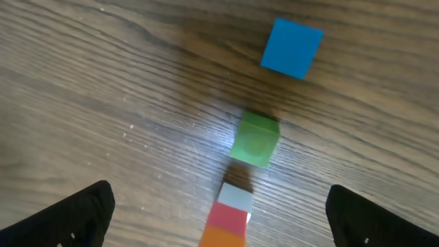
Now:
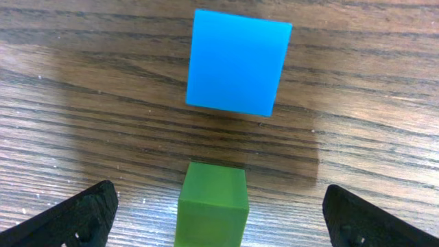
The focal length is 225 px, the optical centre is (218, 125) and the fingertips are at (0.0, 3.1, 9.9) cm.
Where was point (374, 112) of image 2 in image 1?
[370, 98]
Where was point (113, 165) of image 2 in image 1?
[196, 105]
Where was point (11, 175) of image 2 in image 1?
[132, 101]
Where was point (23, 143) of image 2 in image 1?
[146, 81]
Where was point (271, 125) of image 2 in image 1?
[301, 95]
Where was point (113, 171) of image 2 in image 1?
[194, 109]
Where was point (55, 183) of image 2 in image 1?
[156, 111]
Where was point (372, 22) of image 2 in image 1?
[375, 40]
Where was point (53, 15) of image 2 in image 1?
[190, 10]
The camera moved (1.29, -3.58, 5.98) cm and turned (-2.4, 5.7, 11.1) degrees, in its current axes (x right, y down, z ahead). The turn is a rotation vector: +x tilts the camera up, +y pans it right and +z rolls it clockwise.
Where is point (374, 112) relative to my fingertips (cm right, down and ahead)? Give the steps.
Match in image 1: (370, 98)
Lens distortion: small
Without the rotation = (370, 98) rotated by (2.4, -5.7, -11.1) degrees = (332, 65)
Parallax in y = 65 - 112 = -47 px
Pixels from centre = 65 - 125 = -60 px
Depth = (focal length · move down - pixels from centre · move ahead) / parallax = (225 · (-3.58) - (-60) · 5.98) / (-47) = (-805.5 - (-358.8)) / (-47) = -446.7 / (-47) = 9.5 cm
Right of the camera = (x - centre x) · depth / focal length = (374 - 218) · 9.5 / 225 = 6.6 cm
Down from the camera = (y - centre y) · depth / focal length = (112 - 125) · 9.5 / 225 = -0.5 cm
Offset = (right, down, depth) - fingertips = (6.6, -0.5, 9.5) - (0.0, 3.1, 9.9) = (6.6, -3.6, -0.4) cm
Between the fingers? no
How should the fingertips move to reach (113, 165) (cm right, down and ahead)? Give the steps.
Match in image 1: (196, 105)
Lens distortion: small
Without the rotation = (196, 105) rotated by (2.4, -5.7, -11.1) degrees = (169, 102)
Parallax in y = 102 - 165 = -63 px
Pixels from centre = 102 - 125 = -23 px
Depth = (focal length · move down - pixels from centre · move ahead) / parallax = (225 · (-3.58) - (-23) · 5.98) / (-63) = (-805.5 - (-137.54)) / (-63) = -667.96 / (-63) = 10.6 cm
Right of the camera = (x - centre x) · depth / focal length = (113 - 218) · 10.6 / 225 = -4.9 cm
Down from the camera = (y - centre y) · depth / focal length = (165 - 125) · 10.6 / 225 = 1.9 cm
Offset = (right, down, depth) - fingertips = (-4.9, 1.9, 10.6) - (0.0, 3.1, 9.9) = (-4.9, -1.2, 0.7) cm
Between the fingers? no
